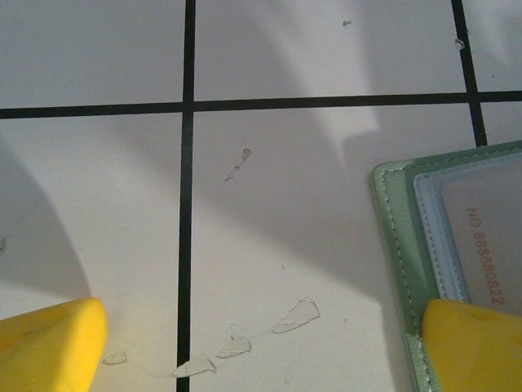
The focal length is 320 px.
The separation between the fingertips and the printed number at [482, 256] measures 6.6 cm.
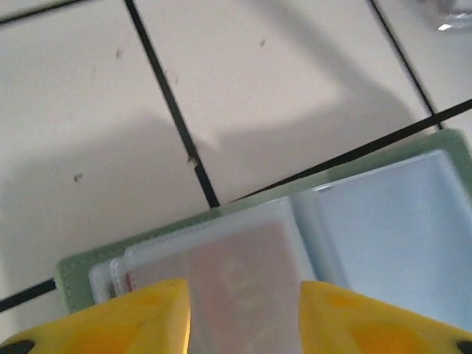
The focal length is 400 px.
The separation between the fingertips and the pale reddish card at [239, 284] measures 4.7 cm.
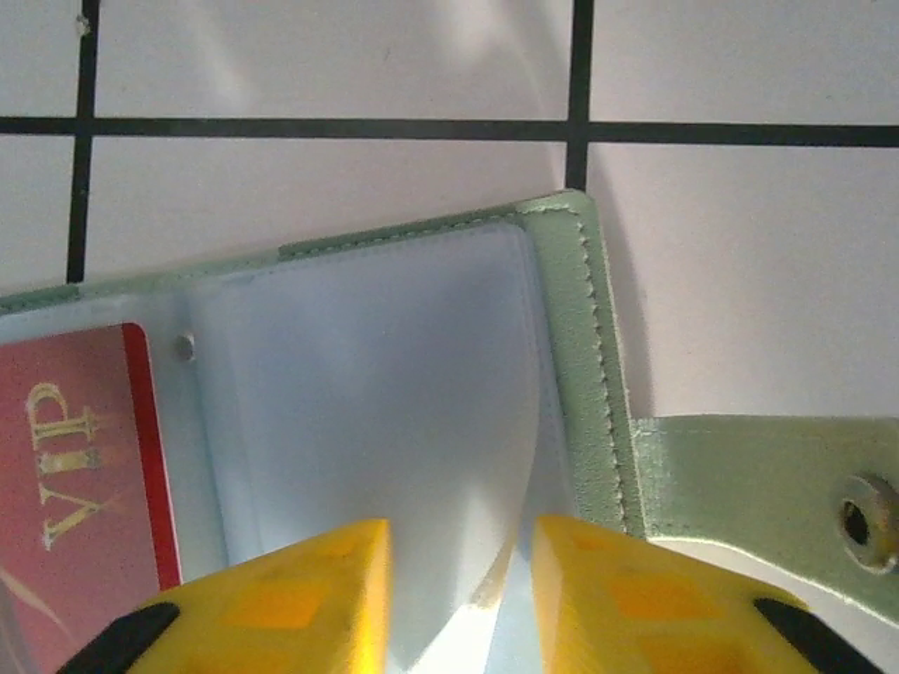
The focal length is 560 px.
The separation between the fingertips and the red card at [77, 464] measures 7.0 cm.
